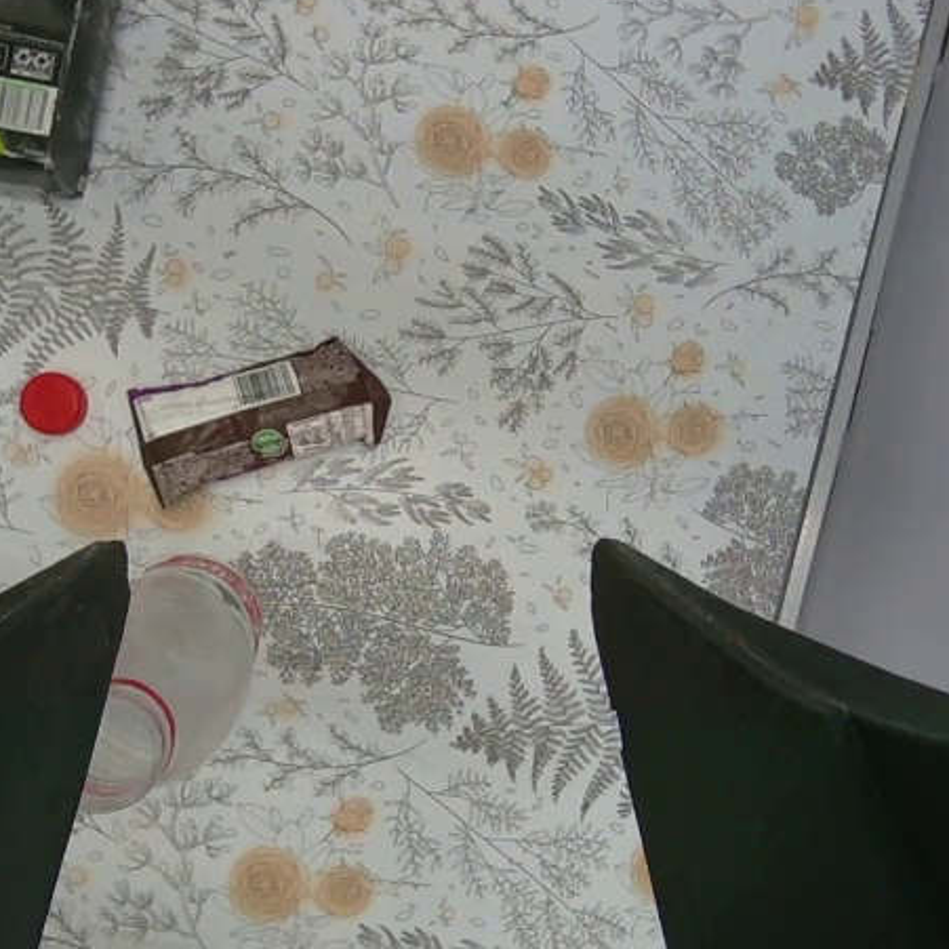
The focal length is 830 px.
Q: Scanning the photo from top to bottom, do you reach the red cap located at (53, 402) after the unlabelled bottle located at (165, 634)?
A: no
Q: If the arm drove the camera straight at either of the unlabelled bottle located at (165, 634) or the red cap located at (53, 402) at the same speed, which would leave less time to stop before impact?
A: the unlabelled bottle
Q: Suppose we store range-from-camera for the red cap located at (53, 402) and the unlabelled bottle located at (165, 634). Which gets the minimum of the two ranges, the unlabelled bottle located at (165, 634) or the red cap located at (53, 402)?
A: the unlabelled bottle
